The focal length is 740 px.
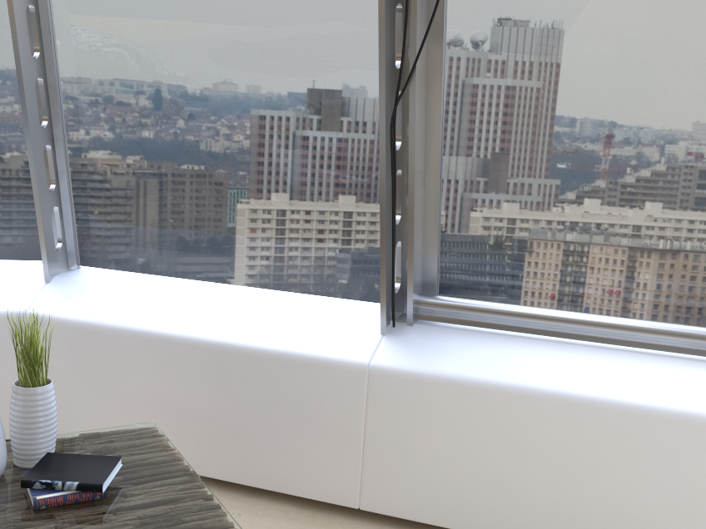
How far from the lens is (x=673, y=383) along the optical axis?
2553 millimetres

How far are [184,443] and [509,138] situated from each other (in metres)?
1.77

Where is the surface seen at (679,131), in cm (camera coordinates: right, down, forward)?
(113, -46, 257)

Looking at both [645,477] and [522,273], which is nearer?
[645,477]

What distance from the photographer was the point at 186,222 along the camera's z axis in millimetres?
3359

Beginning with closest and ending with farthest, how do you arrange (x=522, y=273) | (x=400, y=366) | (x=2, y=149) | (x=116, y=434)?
(x=116, y=434), (x=400, y=366), (x=522, y=273), (x=2, y=149)

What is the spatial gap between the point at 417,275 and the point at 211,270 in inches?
40.8

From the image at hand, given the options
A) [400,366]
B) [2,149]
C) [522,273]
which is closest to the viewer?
[400,366]

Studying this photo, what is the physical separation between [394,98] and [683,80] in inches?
38.2

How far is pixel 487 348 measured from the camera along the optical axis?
9.14 ft

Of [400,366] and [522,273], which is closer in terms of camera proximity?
[400,366]

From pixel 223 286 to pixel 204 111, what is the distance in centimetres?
82

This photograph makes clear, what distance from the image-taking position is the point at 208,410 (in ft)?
9.67

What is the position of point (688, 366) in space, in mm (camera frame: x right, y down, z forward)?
(1195, 364, 2644)

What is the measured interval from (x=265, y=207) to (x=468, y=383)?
1.19 meters

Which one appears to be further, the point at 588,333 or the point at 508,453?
the point at 588,333

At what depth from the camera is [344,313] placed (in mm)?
3079

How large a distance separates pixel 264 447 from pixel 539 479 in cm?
105

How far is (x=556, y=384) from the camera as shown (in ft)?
8.43

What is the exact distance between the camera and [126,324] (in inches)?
119

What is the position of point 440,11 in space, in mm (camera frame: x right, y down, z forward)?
(305, -890, 2611)

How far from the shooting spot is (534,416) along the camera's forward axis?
2560 mm

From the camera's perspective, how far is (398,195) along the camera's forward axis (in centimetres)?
289
